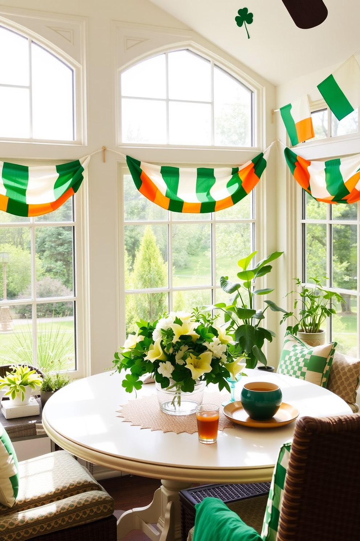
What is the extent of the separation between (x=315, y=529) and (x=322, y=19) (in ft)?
5.35

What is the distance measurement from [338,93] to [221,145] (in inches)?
39.3

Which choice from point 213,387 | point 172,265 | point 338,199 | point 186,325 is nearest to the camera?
point 186,325

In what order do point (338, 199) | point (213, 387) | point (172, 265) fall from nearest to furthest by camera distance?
point (213, 387)
point (338, 199)
point (172, 265)

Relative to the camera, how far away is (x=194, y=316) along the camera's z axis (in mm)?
2170

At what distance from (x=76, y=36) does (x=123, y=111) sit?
0.53m

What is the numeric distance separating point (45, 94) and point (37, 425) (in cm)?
199

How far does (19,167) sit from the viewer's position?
313 centimetres

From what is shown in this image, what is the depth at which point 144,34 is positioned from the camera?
351 cm

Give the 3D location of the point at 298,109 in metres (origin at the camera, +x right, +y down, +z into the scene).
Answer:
(0.76, -1.03, 3.41)

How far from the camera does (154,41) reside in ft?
11.6

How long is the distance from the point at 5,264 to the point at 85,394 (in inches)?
49.4

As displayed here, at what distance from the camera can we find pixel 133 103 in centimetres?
356

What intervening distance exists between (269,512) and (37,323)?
2329 mm

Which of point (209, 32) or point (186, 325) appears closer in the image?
point (186, 325)

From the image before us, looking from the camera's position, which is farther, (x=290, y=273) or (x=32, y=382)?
(x=290, y=273)

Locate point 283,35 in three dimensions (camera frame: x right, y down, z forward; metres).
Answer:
(0.63, -1.42, 3.22)

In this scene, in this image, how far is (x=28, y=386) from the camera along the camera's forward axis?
2838 mm

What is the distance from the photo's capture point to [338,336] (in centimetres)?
347

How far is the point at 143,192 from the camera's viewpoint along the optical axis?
3.43 meters

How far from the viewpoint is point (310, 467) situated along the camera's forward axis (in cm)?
127

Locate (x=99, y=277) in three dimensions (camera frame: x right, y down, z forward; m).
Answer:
(-0.52, 0.04, 3.43)

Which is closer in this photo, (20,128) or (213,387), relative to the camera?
(213,387)
